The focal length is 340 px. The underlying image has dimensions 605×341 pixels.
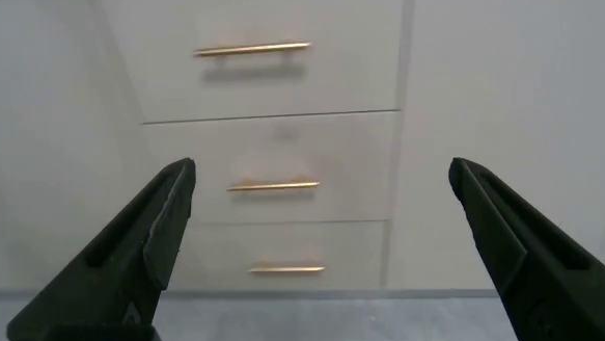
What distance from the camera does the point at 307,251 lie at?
71.4 cm

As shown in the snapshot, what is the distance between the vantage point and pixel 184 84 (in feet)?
1.644

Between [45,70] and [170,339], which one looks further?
[170,339]

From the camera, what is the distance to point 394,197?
613 mm

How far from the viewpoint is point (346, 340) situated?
0.742 metres

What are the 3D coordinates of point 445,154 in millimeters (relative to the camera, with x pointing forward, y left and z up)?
(552, -233, 26)

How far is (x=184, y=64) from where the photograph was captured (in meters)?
0.483

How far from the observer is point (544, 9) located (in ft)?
1.367

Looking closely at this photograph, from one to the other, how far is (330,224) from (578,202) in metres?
0.443

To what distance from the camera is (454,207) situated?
0.624 meters

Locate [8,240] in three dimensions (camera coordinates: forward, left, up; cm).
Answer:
(75.6, 66.9, -16.0)

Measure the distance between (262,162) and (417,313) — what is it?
1.690 feet

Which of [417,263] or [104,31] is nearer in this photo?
[104,31]

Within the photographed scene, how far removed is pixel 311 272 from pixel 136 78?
1.741 ft

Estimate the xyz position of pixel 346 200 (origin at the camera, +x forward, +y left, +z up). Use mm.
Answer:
(624, -80, -55)

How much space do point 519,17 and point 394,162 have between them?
0.256 m

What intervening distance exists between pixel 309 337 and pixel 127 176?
51.6cm

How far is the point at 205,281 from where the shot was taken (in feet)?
2.665

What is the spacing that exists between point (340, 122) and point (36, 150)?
535 mm

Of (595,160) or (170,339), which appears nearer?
(595,160)

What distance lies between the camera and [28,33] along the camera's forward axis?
46.6 centimetres
